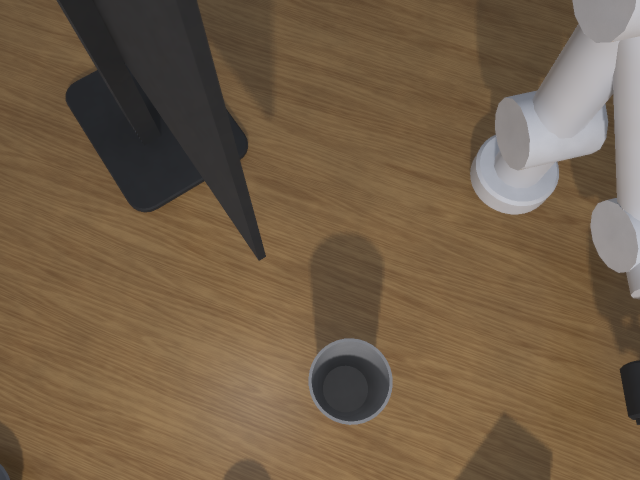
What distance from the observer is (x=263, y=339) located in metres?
0.660

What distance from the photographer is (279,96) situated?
76.6cm

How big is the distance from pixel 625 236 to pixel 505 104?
180 millimetres

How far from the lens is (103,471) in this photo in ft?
2.008

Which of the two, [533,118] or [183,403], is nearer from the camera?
[533,118]

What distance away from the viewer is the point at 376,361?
57.5cm

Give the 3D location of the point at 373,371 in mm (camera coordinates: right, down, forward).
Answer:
(56, 139, 601)

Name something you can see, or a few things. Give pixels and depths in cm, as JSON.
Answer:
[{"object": "monitor", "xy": [183, 89], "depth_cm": 33.3}]

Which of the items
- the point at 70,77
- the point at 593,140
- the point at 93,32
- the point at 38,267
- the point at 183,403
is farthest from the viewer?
the point at 70,77

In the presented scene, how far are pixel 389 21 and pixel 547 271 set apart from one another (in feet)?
1.338

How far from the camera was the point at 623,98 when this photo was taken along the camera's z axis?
18.65 inches

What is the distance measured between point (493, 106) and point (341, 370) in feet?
1.329

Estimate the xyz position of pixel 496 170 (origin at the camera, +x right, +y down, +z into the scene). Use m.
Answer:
(0.214, -0.084, 0.691)

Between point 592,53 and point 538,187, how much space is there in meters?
0.243

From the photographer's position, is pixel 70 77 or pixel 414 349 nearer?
pixel 414 349

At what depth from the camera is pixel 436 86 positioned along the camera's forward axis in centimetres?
77.4

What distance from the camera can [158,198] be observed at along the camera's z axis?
2.315 feet

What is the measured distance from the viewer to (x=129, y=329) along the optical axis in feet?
2.173
